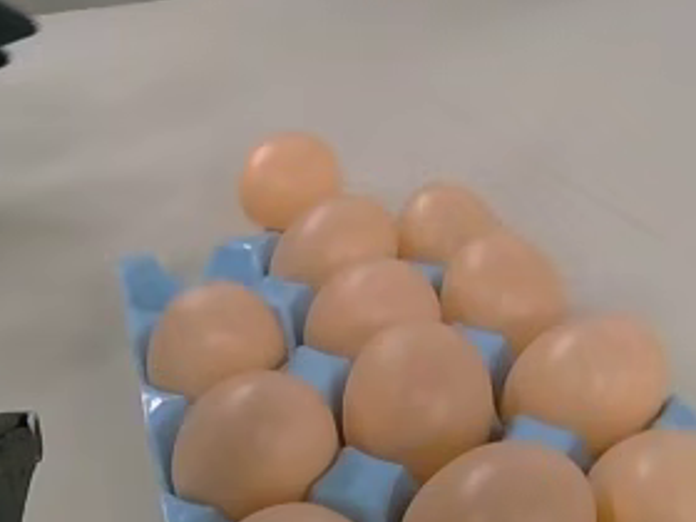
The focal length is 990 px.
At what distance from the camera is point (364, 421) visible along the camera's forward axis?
25.1 cm

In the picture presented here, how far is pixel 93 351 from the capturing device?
0.346 m

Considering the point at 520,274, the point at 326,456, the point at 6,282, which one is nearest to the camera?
the point at 326,456

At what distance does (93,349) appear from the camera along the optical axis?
34.8 centimetres

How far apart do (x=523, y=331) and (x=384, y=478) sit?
0.083 m

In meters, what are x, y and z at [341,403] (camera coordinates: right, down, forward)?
(-0.002, 0.039, 0.264)

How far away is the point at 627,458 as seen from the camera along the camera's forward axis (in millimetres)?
229

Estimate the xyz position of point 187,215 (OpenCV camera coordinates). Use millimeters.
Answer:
(-72, -20, 438)

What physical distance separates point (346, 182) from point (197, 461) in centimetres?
25.1

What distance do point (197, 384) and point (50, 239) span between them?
0.583 feet

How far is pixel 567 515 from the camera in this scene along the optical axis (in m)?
0.211

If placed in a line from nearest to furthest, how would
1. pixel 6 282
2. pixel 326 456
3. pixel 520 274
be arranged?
1. pixel 326 456
2. pixel 520 274
3. pixel 6 282

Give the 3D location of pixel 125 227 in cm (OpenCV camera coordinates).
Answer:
(-9.8, -1.4, 42.9)

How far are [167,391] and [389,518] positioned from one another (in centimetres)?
8.0

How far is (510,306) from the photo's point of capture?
0.298m

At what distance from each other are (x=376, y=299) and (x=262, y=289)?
5.1 cm

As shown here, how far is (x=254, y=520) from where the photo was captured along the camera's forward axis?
211 millimetres

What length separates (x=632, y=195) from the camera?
461mm

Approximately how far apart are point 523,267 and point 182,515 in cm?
13.6

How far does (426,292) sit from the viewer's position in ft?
0.958

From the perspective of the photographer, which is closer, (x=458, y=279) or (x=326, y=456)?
(x=326, y=456)
